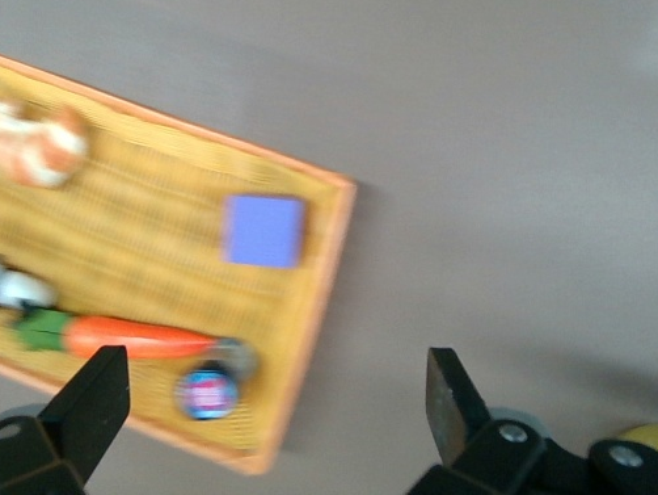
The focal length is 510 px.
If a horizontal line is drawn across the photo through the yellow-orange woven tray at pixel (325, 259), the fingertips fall below it.
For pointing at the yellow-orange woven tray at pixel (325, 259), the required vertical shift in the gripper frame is down.
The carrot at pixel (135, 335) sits 38.1 centimeters from the gripper's fingertips.
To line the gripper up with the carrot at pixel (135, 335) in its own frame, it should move 16.2 centimeters to the left and 11.4 centimeters down.
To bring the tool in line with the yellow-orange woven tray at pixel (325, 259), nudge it right.
